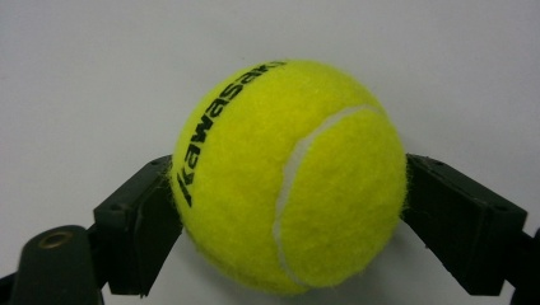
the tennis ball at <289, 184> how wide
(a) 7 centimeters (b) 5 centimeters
(b) 5 centimeters
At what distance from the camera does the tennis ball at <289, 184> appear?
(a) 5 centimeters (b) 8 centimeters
(a) 5 centimeters
